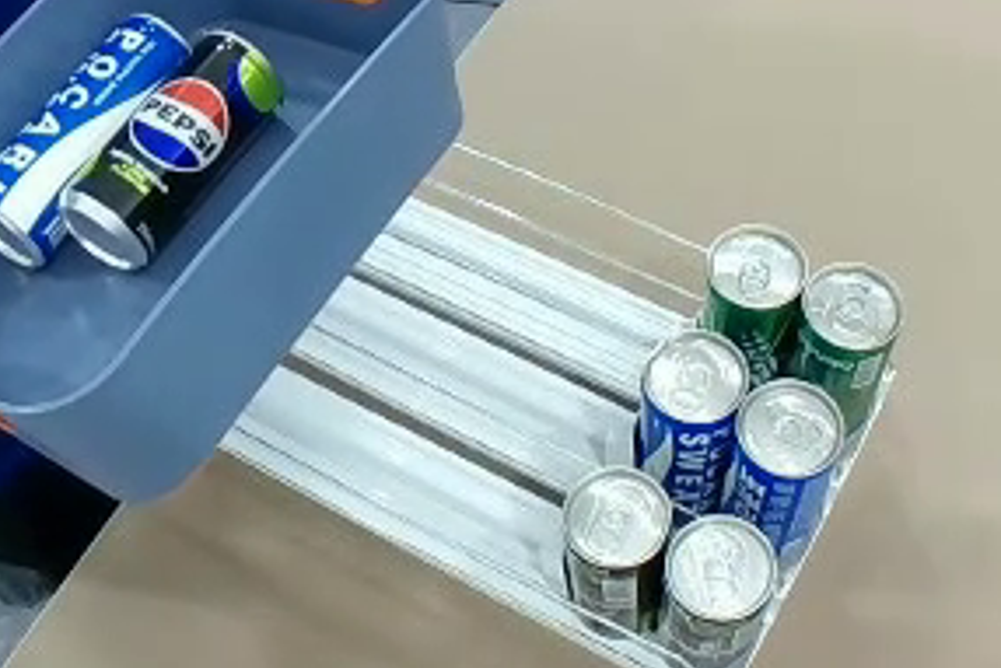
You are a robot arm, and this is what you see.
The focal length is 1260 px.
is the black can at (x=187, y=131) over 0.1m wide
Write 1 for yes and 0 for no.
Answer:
0
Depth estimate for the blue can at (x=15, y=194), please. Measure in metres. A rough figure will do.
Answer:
0.56m
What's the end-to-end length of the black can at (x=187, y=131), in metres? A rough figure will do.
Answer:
0.12m
